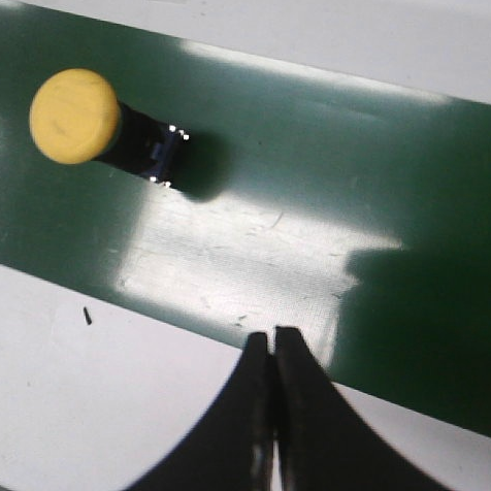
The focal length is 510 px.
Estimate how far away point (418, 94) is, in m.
0.242
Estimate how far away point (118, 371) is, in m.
0.352
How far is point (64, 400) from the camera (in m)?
0.360
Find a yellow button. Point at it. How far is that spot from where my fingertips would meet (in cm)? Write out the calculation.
Where the fingertips would meet: pixel (283, 370), depth ≈ 11.7 cm
Yellow button: pixel (74, 109), depth ≈ 20.0 cm
Forward = object depth - fingertip depth = 20.0 - 11.7 = 8.3 cm
Right of the fingertips ≈ -7.9 cm
Down from the fingertips ≈ -7.9 cm
Straight-line distance = √(forward² + right² + down²) = √(8.3² + (-7.9)² + (-7.9)²) = 13.9 cm
